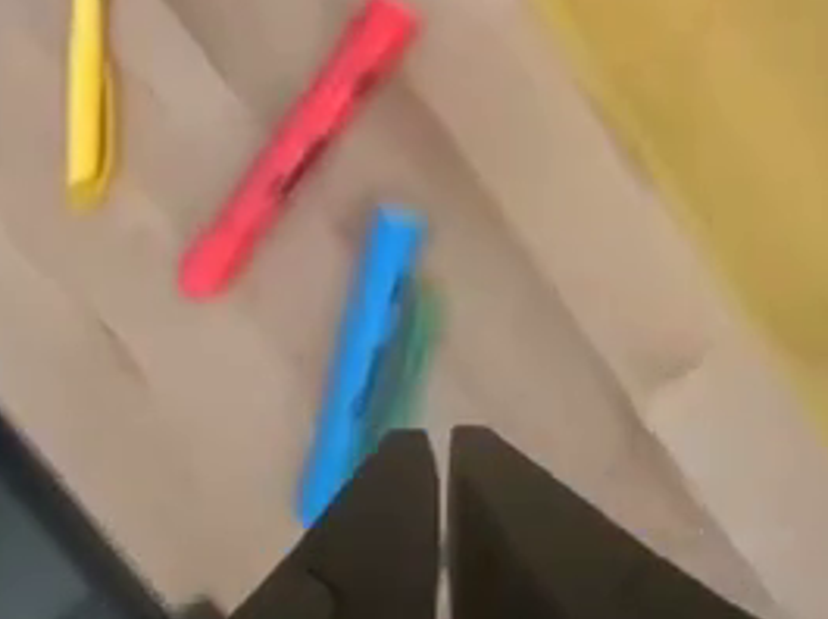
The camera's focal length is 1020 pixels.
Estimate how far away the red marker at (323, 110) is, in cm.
34.1
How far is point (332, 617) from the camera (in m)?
0.065
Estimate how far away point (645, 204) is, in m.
0.337
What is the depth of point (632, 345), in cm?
35.0
